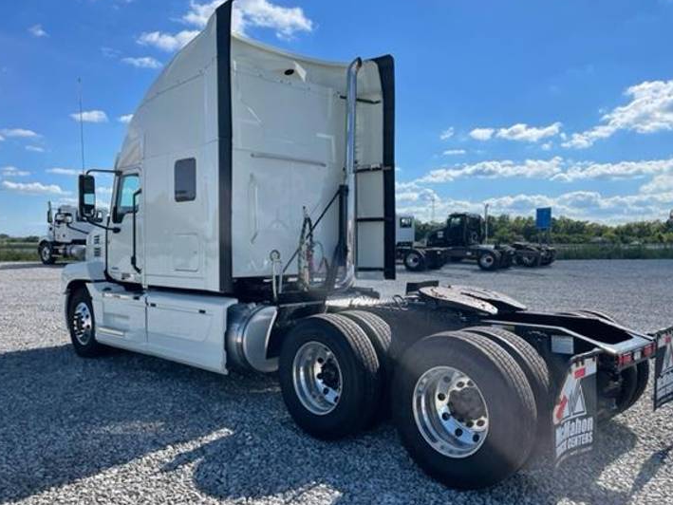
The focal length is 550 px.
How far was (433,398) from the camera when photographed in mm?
3961

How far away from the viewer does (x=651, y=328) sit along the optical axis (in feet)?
33.0

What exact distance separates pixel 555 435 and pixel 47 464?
11.7ft

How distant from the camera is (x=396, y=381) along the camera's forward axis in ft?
13.4

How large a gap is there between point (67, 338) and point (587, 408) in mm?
8246

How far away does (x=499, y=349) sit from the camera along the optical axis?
3612 mm

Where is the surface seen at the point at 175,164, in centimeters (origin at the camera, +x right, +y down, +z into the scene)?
(-184, -100, 628)

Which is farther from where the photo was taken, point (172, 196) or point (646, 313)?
point (646, 313)

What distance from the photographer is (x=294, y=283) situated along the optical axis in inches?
252

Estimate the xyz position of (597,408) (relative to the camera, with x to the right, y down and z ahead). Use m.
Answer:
(1.92, 1.15, 4.06)

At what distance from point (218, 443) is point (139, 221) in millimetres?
3503

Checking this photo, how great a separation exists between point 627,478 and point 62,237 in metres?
30.0

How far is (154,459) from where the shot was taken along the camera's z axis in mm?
4180

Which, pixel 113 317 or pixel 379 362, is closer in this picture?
pixel 379 362

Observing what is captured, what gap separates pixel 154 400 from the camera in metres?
5.69

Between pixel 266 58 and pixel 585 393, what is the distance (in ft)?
15.5

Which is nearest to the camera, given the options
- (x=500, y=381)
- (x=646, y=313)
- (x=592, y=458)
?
(x=500, y=381)

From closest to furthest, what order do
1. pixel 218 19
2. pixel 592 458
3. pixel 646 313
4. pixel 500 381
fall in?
pixel 500 381
pixel 592 458
pixel 218 19
pixel 646 313

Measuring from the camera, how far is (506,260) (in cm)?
2618

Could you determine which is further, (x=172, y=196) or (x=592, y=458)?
(x=172, y=196)

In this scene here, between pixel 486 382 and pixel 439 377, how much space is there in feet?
1.55

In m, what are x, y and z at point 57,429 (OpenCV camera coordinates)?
(-2.42, 1.53, 4.81)

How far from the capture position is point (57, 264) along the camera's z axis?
1181 inches
